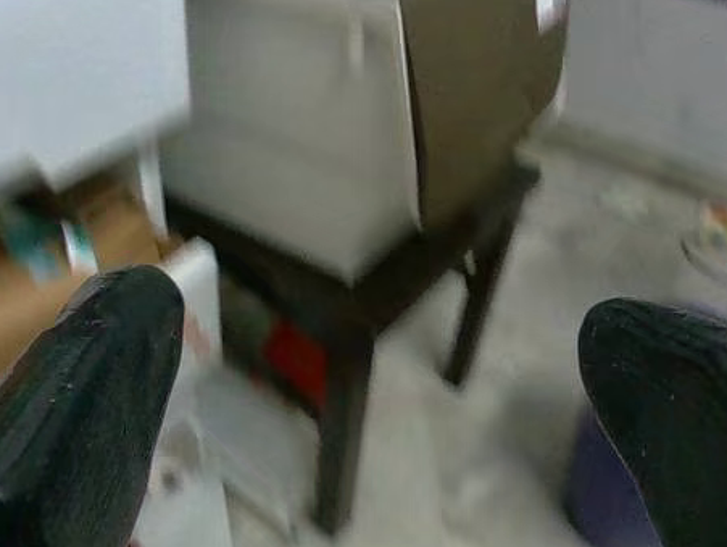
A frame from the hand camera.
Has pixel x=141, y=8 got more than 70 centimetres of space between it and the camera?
No.

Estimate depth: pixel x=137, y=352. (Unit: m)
Approx. 0.082 metres.

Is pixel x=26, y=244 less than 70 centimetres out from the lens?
Yes.

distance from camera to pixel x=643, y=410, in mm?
Approx. 87 millimetres.

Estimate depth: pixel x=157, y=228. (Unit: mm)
Approx. 626 millimetres.

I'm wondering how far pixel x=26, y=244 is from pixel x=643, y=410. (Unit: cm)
Approx. 57.3 centimetres.

